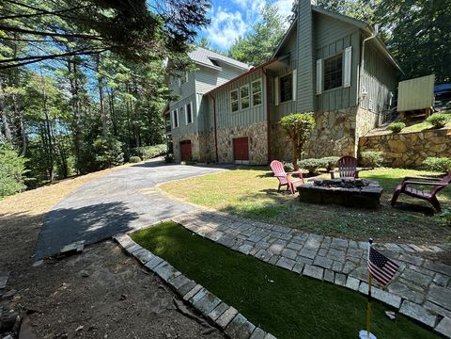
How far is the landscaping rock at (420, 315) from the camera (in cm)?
163.6
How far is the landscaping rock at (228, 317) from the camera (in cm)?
173.7
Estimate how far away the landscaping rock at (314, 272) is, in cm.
222.7
